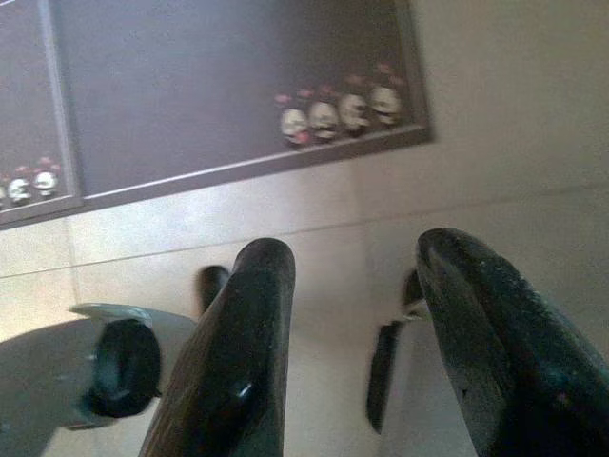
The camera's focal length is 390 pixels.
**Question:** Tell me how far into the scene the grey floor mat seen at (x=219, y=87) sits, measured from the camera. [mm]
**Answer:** 642 mm

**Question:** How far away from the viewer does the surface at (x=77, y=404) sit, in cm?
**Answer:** 30.2 cm

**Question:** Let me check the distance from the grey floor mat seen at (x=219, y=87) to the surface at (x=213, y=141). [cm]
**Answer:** 9.0 cm

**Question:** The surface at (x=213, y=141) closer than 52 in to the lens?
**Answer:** yes

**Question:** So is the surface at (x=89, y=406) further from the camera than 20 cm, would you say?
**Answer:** yes

